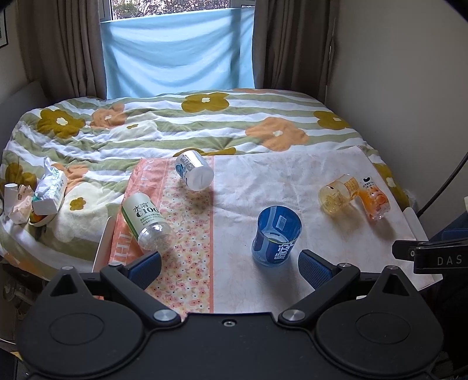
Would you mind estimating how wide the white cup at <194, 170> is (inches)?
I'd estimate 2.3 inches.
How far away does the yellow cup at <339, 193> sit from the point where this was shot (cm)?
About 38.4 centimeters.
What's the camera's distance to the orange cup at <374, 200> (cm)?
Maybe 38.1 centimeters.
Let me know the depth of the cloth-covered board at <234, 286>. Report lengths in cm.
Estimated at 32.4 centimeters.
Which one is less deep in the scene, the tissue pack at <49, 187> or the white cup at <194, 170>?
The nearer one is the white cup.
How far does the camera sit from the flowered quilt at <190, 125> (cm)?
About 98.9 centimeters.
